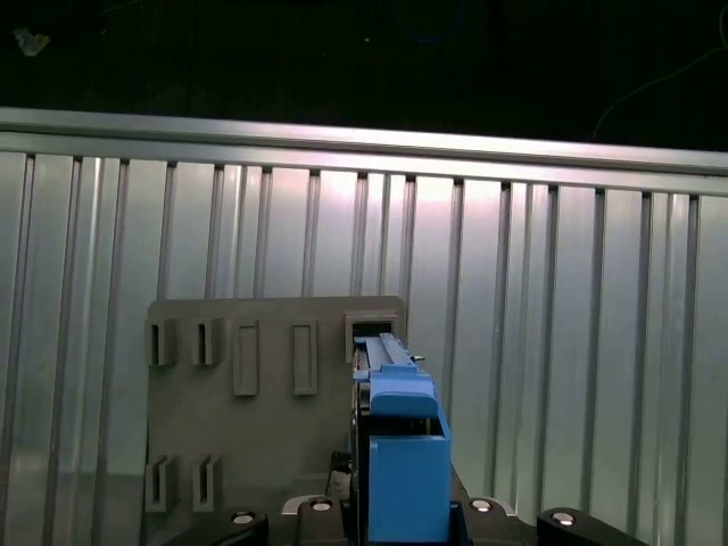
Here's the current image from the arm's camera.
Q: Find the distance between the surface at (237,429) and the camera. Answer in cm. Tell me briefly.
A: From where the picture was taken, the surface at (237,429) is about 35.8cm away.
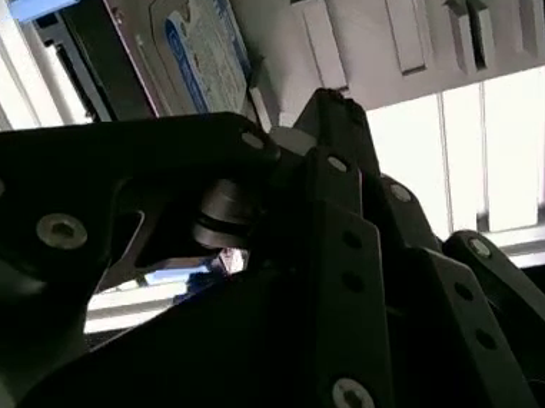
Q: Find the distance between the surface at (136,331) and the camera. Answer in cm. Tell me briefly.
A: From where the picture was taken, the surface at (136,331) is about 7.3cm away.
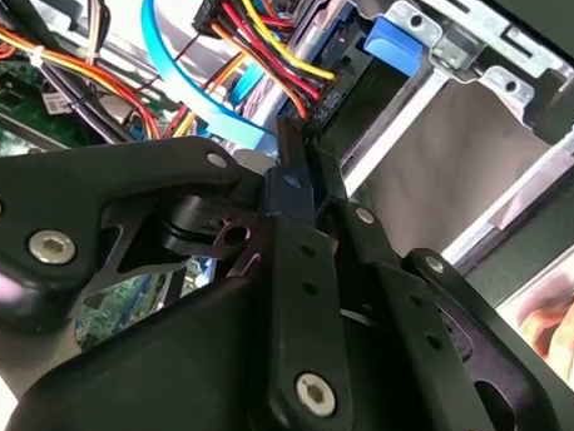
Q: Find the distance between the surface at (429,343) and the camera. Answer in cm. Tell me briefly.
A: From where the picture was taken, the surface at (429,343) is about 8.6cm away.
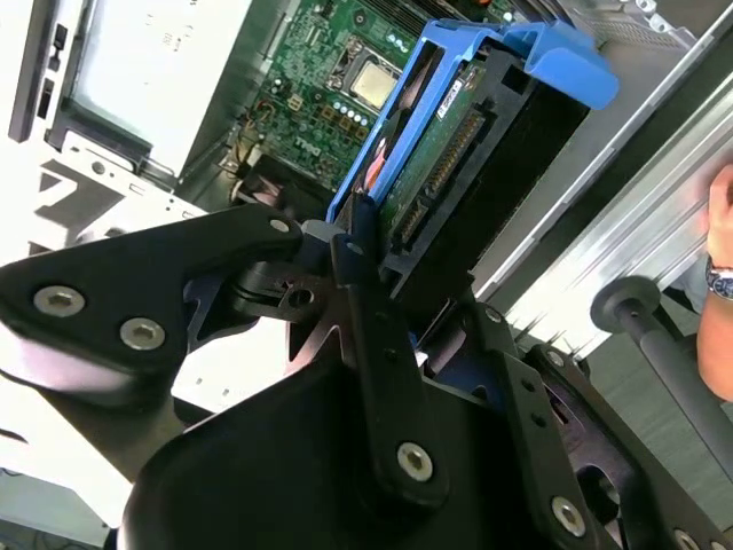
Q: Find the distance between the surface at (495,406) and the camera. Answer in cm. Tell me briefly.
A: From where the picture was taken, the surface at (495,406) is about 9.2cm away.
